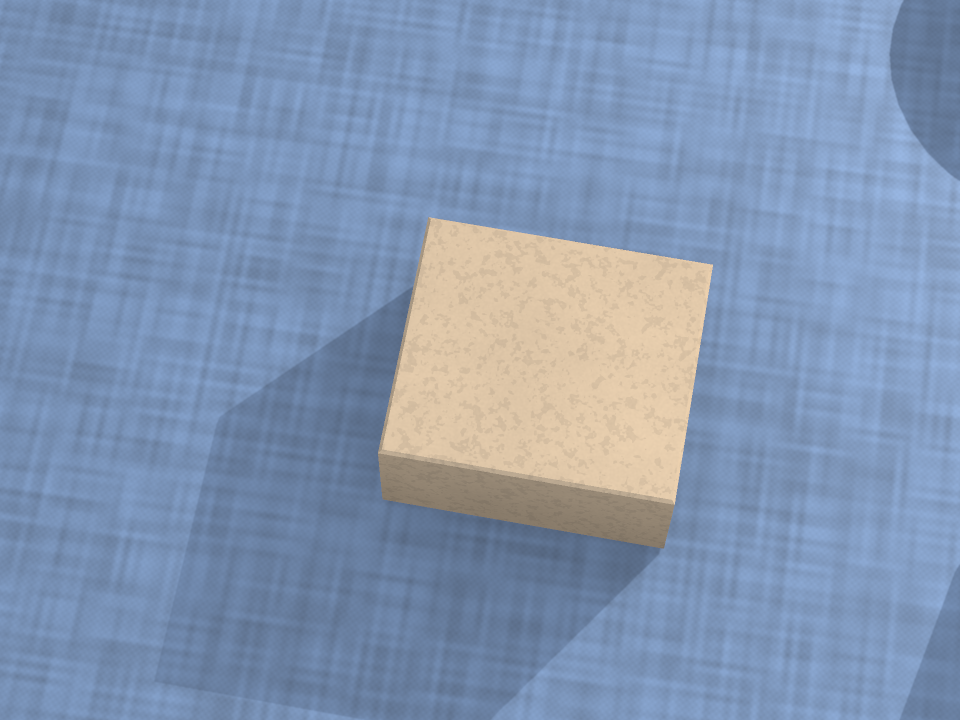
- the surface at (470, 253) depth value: 22.3 in.
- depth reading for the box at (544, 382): 21.8 in.
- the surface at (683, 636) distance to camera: 22.2 in.
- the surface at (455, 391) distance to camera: 21.7 in.
